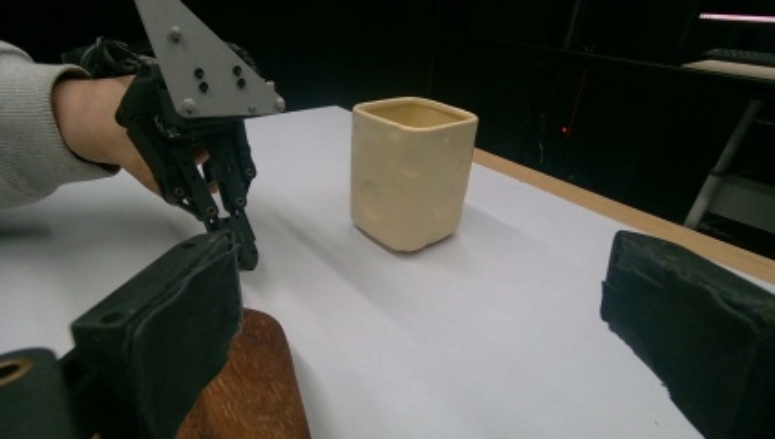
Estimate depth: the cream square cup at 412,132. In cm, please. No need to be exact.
The cream square cup at 412,132 sits about 28 centimeters away.
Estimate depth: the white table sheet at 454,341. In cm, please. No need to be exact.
The white table sheet at 454,341 sits about 26 centimeters away.
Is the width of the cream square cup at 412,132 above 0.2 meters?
no
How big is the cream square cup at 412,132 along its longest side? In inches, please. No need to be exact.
It measures roughly 5 inches.
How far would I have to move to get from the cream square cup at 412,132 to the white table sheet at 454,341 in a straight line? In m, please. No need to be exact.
About 0.14 meters, straight-line.
